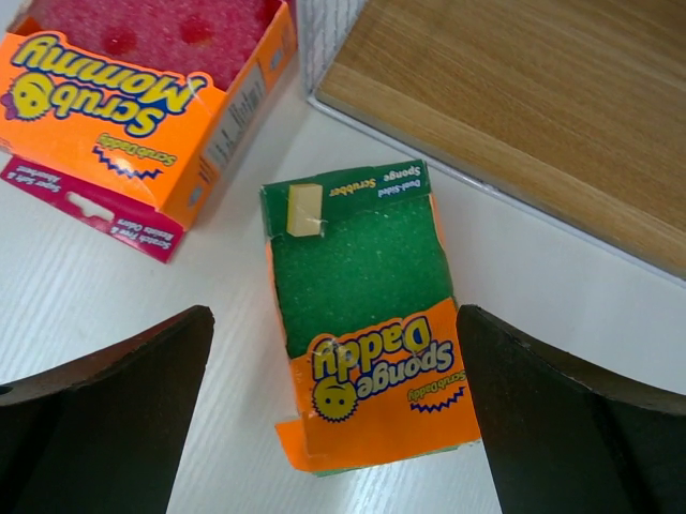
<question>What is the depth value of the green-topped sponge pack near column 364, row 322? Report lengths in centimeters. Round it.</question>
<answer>16 cm.</answer>
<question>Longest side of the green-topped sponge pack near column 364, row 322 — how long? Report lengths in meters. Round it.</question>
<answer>0.12 m.</answer>
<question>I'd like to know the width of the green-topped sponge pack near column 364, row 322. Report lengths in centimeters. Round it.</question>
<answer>7 cm.</answer>
